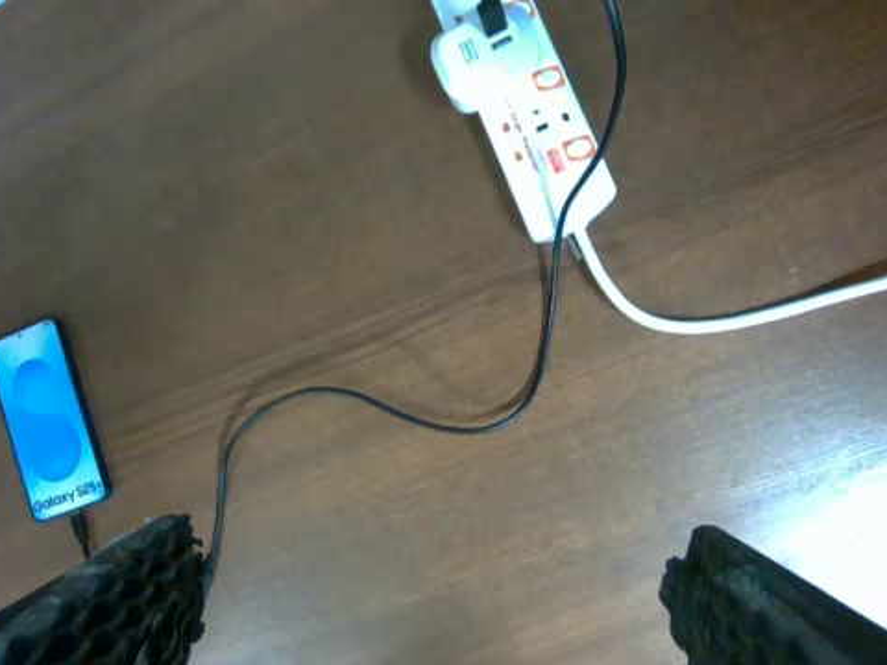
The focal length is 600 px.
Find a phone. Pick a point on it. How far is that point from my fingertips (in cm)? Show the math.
Where the fingertips would meet: at (442, 550), depth ~ 9.5 cm
Phone: at (39, 396), depth ~ 49.2 cm
Forward = object depth - fingertip depth = 49.2 - 9.5 = 39.7 cm
Right of the fingertips ~ -33.4 cm
Down from the fingertips ~ 2.0 cm
Distance = sqrt(forward**2 + right**2 + down**2) = sqrt(39.7**2 + (-33.4)**2 + 2.0**2) = 51.9 cm
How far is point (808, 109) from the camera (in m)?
0.409
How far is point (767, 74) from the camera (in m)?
0.414
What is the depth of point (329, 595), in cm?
45.1
